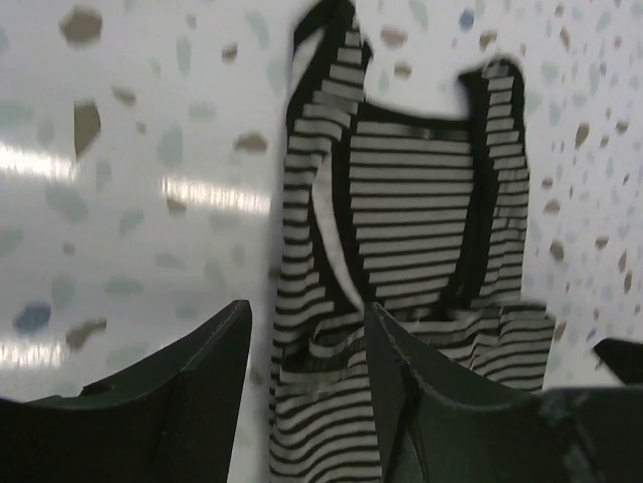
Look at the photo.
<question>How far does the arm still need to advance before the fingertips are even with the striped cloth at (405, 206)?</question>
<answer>10.9cm from the fingertips.</answer>
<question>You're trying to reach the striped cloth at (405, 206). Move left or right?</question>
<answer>It's right for the striped cloth at (405, 206).</answer>
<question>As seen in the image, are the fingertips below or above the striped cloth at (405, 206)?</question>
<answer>The fingertips appear below the striped cloth at (405, 206) in the image.</answer>
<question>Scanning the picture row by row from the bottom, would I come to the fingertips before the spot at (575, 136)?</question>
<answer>Yes.</answer>
